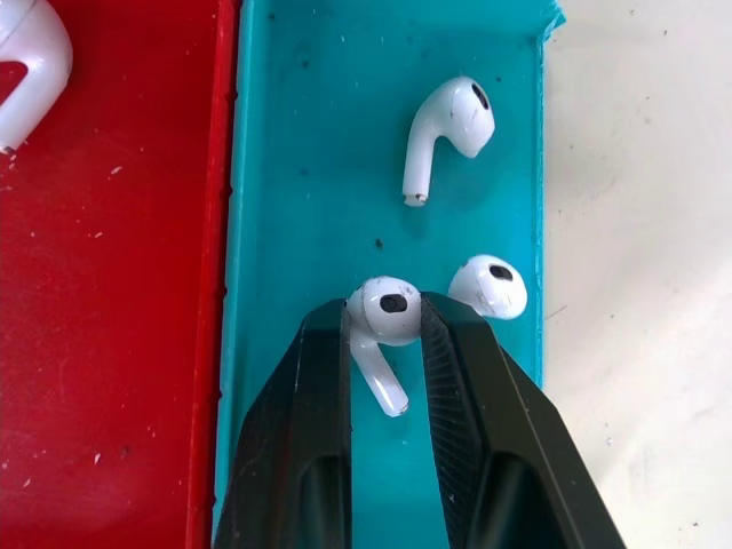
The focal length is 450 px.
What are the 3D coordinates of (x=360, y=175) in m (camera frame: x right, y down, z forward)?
(0.001, -0.027, 0.122)

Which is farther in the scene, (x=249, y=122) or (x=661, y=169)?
(x=661, y=169)

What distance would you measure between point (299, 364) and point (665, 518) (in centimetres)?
13.4

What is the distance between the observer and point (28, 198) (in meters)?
0.115

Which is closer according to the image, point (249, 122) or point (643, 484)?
point (249, 122)

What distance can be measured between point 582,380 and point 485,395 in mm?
86

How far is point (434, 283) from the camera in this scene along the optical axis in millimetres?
123

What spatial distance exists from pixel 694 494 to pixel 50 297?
0.194 m

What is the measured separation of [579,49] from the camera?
13.9 cm

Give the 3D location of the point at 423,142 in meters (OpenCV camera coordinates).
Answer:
(0.017, -0.034, 0.117)

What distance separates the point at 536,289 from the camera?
0.128 m

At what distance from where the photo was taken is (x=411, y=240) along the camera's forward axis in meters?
0.123

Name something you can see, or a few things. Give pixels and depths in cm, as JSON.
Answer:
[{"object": "blue tray", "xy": [320, 173], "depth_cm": 12.1}]

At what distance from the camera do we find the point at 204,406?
0.289ft

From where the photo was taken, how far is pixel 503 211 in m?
0.128

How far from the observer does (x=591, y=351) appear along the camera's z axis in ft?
0.440

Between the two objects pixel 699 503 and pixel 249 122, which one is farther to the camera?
pixel 699 503

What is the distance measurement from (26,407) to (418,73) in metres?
0.136
